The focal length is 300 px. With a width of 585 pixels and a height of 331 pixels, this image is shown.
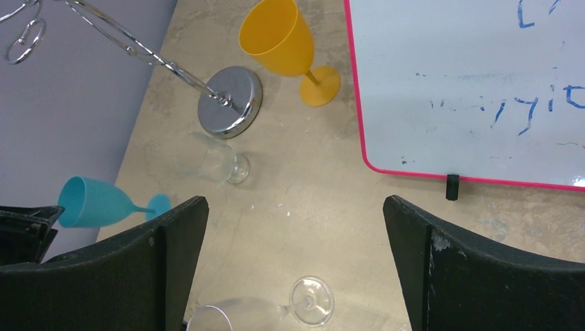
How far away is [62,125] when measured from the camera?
25.10 inches

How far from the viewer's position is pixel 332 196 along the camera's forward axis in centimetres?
45.6

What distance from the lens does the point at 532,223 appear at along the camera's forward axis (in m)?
0.34

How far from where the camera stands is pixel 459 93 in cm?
29.9

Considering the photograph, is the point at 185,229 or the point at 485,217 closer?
the point at 185,229

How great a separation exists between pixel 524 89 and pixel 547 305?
289 mm

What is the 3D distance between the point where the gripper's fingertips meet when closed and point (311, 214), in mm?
319

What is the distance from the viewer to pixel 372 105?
34.9 centimetres

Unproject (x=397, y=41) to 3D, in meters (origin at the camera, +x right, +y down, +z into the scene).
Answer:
(0.099, -0.129, 0.296)

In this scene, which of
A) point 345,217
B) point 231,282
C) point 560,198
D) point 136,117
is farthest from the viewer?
point 136,117

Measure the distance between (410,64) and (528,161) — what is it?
0.16m

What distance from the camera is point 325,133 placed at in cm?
48.5

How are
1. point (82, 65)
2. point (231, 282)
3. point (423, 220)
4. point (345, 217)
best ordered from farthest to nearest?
1. point (82, 65)
2. point (231, 282)
3. point (345, 217)
4. point (423, 220)

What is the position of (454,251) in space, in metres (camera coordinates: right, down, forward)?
(0.044, 0.023, 0.084)

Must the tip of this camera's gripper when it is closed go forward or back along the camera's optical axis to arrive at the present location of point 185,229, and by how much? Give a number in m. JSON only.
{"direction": "back", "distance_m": 0.029}

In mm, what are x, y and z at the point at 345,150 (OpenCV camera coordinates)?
(73, -31, 463)

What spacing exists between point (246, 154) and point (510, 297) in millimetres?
509

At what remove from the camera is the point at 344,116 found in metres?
0.48

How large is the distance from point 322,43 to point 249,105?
6.74 inches

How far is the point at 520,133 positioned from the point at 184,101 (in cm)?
60.9

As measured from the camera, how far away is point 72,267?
62 millimetres

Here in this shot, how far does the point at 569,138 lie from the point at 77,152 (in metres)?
0.85

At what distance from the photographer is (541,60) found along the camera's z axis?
0.26 metres

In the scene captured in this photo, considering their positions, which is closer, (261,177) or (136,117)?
(261,177)

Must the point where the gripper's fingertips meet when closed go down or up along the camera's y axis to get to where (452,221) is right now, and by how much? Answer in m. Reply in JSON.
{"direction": "down", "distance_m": 0.049}

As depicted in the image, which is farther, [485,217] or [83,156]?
[83,156]

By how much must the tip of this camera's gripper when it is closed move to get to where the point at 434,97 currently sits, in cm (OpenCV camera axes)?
(14.4, -9.1, 16.2)
